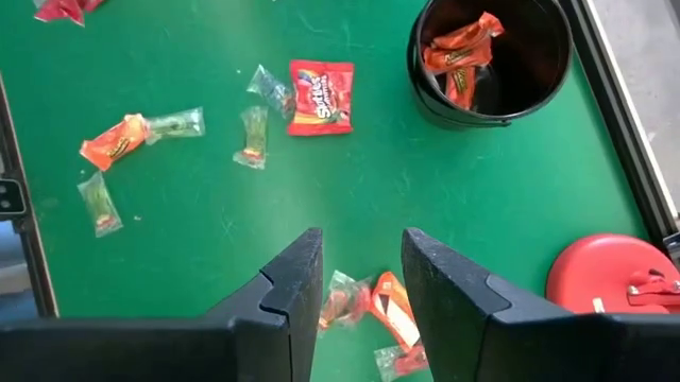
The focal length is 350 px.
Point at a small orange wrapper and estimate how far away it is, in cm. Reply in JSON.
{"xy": [119, 141], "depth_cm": 41.8}
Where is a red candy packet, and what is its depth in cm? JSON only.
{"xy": [322, 79], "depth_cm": 42.6}
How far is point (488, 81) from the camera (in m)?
0.43
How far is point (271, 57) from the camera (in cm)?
44.0
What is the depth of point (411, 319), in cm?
39.7
